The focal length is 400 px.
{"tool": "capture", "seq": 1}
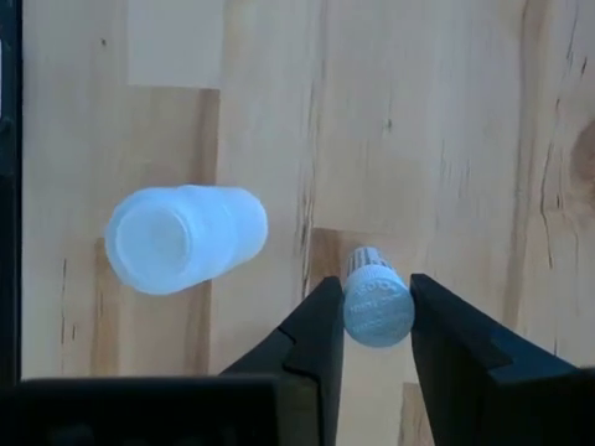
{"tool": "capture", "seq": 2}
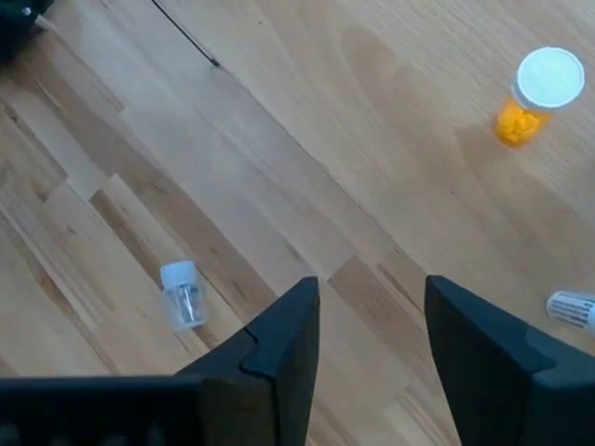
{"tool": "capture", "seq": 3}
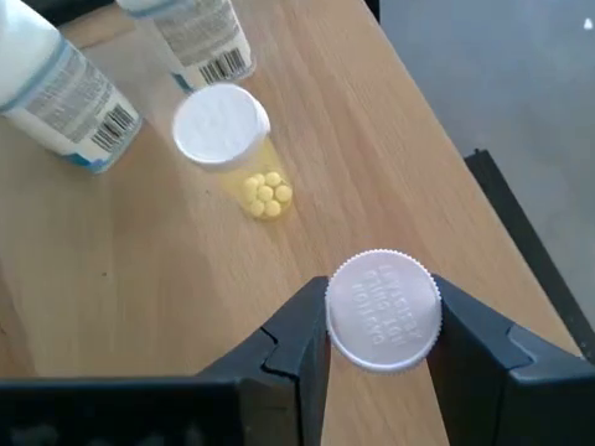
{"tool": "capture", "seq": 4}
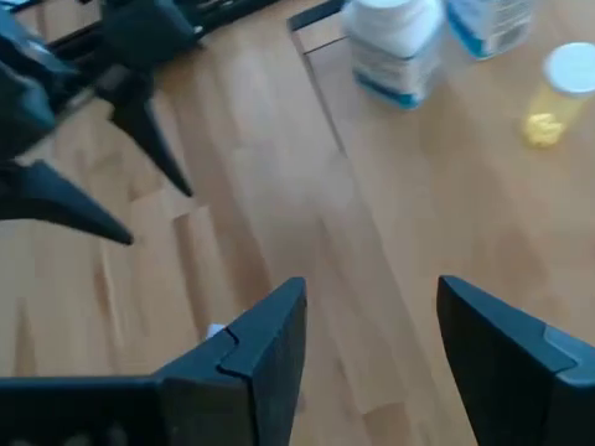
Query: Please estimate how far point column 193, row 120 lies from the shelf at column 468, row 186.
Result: 13.8 inches
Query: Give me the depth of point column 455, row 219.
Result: 8.9 inches
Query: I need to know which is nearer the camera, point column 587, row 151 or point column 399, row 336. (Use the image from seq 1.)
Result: Point column 399, row 336
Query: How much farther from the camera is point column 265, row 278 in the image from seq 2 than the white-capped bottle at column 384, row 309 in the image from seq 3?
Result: 12.4 inches
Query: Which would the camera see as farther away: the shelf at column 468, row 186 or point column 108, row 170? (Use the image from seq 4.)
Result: Point column 108, row 170
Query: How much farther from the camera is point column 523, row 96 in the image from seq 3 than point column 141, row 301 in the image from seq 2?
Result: 30.6 inches
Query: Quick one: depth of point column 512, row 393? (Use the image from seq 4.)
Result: 2.6 inches
